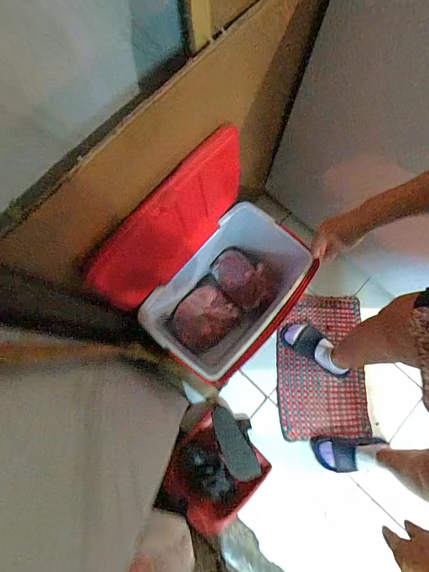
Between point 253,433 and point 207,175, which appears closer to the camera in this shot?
point 207,175

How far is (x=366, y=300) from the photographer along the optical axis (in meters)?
1.10

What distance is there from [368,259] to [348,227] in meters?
0.66

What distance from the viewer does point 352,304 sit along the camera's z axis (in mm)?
1109

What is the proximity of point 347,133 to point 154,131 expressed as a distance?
641 millimetres

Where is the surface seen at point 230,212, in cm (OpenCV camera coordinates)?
(4.2, -19.8, 80.7)

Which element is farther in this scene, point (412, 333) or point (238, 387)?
point (238, 387)

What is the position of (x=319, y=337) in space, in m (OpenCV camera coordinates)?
(0.371, 0.185, 1.069)

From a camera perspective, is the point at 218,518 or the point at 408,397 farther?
the point at 408,397

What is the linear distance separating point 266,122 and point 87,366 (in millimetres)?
741

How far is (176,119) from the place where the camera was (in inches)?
19.48

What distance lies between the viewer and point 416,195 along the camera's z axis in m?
0.44

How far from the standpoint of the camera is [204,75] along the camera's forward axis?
47.4 cm

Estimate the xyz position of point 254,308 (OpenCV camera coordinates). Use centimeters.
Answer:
(13.0, 7.4, 97.3)

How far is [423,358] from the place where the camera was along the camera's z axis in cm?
47.4

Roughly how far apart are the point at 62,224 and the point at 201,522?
0.89 metres

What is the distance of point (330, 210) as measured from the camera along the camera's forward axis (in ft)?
3.57

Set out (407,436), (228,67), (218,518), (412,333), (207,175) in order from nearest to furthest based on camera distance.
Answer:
(412,333)
(228,67)
(207,175)
(218,518)
(407,436)

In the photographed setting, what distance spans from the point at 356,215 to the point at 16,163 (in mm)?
535

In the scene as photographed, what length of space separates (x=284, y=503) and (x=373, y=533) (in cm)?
29.0

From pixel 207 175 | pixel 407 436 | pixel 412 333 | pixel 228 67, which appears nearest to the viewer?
pixel 412 333

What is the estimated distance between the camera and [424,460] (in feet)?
2.00

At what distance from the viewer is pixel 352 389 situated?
3.413ft
